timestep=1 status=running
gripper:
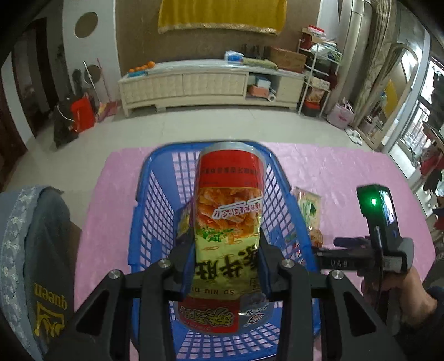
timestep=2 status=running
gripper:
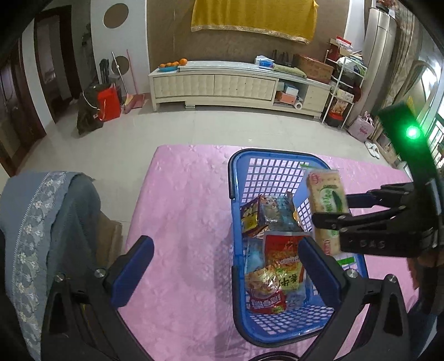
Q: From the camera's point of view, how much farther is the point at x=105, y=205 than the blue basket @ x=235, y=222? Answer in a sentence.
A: Along the depth axis, the point at x=105, y=205 lies beyond the blue basket @ x=235, y=222 by 61.2 cm.
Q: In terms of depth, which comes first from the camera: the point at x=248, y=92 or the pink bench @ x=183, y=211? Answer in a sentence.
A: Between the pink bench @ x=183, y=211 and the point at x=248, y=92, the nearer to the camera turns out to be the pink bench @ x=183, y=211.
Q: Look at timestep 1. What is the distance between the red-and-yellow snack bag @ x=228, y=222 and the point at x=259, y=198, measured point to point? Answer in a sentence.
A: The distance of the red-and-yellow snack bag @ x=228, y=222 from the point at x=259, y=198 is about 2.4 cm.
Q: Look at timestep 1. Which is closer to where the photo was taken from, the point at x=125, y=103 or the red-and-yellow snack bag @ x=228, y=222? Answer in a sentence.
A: Looking at the point at x=125, y=103 and the red-and-yellow snack bag @ x=228, y=222, the camera sits closer to the red-and-yellow snack bag @ x=228, y=222.
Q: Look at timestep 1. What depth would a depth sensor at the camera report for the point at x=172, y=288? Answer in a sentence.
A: The range from the camera to the point at x=172, y=288 is 6.5 cm.
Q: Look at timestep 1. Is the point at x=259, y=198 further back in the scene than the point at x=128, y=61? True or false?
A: false
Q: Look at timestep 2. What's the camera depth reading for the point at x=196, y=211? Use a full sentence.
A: The camera's distance to the point at x=196, y=211 comes out to 33.2 cm.
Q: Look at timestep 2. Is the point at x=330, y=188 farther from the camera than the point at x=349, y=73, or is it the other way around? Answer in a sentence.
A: Of the point at x=330, y=188 and the point at x=349, y=73, the more remote from the camera is the point at x=349, y=73.
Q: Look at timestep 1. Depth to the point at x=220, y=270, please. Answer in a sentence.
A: The picture puts the point at x=220, y=270 at a depth of 9.3 cm.
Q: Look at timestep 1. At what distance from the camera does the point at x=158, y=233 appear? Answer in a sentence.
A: The picture puts the point at x=158, y=233 at a depth of 21.1 cm.
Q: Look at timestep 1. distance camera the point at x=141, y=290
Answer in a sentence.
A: Seen from the camera, the point at x=141, y=290 lies at a depth of 5.6 cm.
